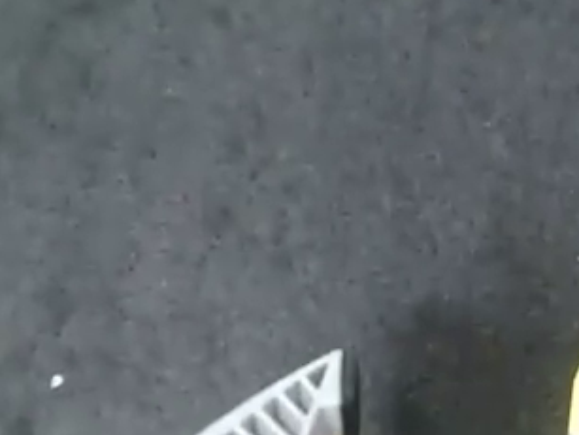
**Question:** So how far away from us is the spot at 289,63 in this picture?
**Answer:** ~0.136 metres

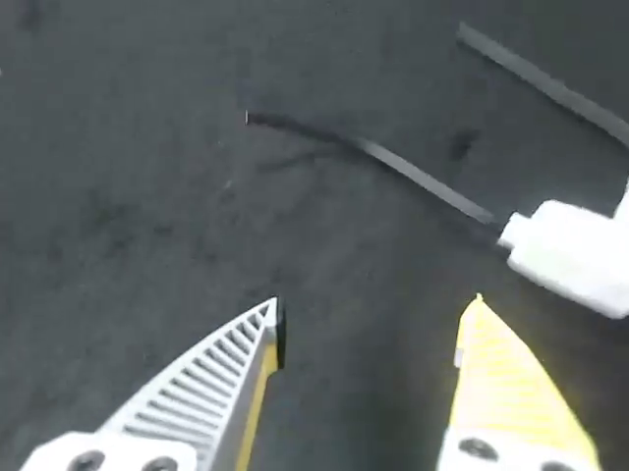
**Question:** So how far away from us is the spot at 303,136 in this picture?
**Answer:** ~0.224 metres

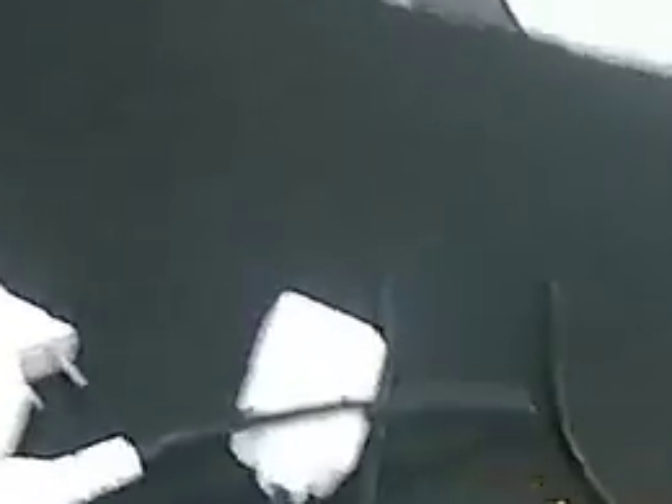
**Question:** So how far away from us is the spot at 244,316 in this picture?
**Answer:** ~0.341 metres

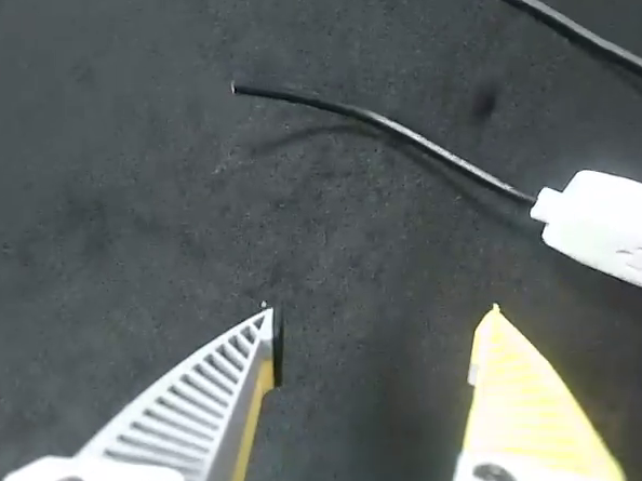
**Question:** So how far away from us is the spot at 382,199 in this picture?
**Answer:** ~0.197 metres

